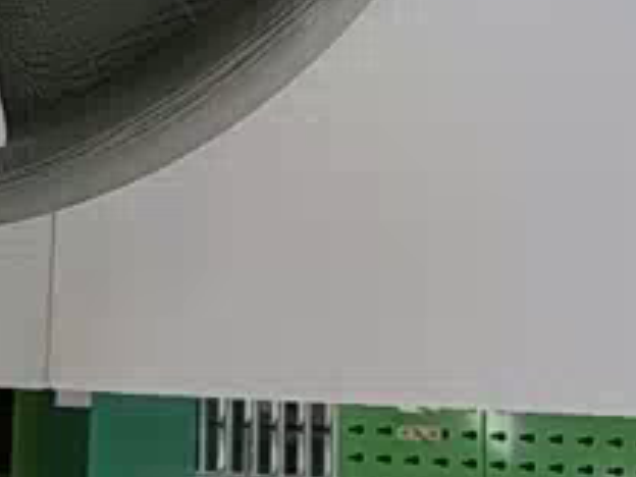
pixel [209, 374] camera range:
0.355 m
pixel [142, 331] range from camera:
0.352 m
shallower of pixel [16, 255] and pixel [527, 451]:
Pixel [16, 255]
pixel [356, 252] distance from lens:
0.365 m
depth of pixel [551, 200]:
0.376 m
pixel [166, 221] distance from viewpoint:
0.355 m
range pixel [209, 374] to pixel [142, 331]:
0.043 m
